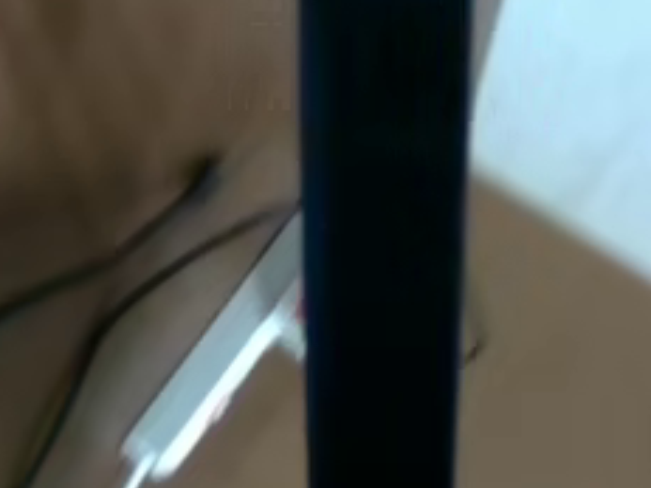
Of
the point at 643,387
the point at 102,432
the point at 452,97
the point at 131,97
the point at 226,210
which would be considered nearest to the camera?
the point at 452,97

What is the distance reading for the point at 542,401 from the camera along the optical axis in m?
0.938

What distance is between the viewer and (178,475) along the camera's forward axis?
0.750 metres

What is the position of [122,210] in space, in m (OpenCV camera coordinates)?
(-0.072, -0.012, 0.338)

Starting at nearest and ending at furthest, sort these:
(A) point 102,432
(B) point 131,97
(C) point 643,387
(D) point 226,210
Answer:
1. (B) point 131,97
2. (D) point 226,210
3. (A) point 102,432
4. (C) point 643,387

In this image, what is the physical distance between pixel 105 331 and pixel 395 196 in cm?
35.9

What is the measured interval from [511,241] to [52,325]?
0.712 metres

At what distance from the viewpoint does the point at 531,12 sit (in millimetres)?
666

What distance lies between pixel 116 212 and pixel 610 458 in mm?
724

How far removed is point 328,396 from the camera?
0.193 ft

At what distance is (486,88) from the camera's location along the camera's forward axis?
81.6 cm

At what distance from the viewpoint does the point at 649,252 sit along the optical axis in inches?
35.38

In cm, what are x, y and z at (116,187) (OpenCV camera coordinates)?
(-7.1, -1.9, 32.3)

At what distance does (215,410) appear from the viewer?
0.545 meters

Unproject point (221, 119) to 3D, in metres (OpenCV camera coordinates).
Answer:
(-0.040, -0.049, 0.366)

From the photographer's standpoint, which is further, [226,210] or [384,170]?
[226,210]

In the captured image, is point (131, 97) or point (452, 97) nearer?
point (452, 97)

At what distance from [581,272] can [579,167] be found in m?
0.171

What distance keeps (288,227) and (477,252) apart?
19.18 inches

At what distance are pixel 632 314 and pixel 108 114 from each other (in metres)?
0.786

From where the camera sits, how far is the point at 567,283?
0.971 m

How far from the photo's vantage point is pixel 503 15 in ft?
2.286

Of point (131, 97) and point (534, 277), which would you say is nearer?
point (131, 97)
